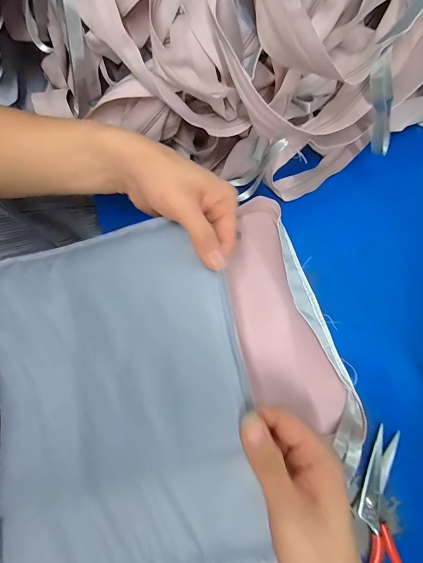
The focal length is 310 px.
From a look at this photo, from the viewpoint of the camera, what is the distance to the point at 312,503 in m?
0.21

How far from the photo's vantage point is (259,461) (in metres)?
0.22

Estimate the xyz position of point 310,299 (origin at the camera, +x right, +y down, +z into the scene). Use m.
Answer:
(0.124, 0.022, 0.386)

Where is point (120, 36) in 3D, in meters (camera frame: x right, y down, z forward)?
(-0.072, -0.195, 0.245)

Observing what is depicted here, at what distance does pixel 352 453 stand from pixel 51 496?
0.28 meters

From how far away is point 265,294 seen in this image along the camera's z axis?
0.41 metres

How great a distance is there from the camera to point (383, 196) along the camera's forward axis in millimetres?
517

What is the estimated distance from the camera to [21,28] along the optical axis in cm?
34.6

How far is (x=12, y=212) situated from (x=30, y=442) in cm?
45.6

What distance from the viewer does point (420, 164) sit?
48.7cm

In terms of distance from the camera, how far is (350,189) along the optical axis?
0.53 metres

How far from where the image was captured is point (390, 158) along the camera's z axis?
49.7 cm

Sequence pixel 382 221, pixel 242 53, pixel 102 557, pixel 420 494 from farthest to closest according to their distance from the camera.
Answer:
pixel 382 221, pixel 420 494, pixel 242 53, pixel 102 557

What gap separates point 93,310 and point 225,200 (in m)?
0.15

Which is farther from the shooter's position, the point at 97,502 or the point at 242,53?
the point at 242,53

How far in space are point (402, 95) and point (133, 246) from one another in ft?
1.09

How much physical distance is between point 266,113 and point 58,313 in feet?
0.83

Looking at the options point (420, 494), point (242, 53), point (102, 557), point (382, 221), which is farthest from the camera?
point (382, 221)

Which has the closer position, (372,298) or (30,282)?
(30,282)

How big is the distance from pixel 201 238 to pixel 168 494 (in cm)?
21.5

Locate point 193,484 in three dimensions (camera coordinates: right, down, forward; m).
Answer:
(-0.015, 0.168, 0.255)

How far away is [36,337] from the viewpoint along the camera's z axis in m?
0.27

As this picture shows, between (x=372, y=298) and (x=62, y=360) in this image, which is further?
(x=372, y=298)
